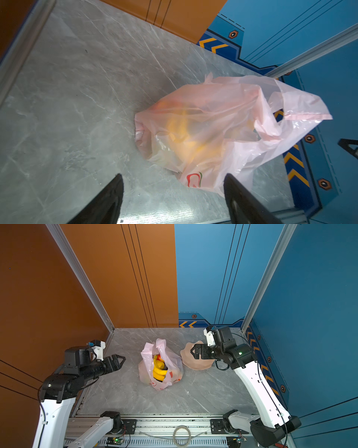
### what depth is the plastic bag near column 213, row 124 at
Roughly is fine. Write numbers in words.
Twenty-three centimetres

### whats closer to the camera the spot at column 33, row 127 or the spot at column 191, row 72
The spot at column 33, row 127

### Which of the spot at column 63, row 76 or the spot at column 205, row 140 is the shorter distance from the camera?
The spot at column 205, row 140

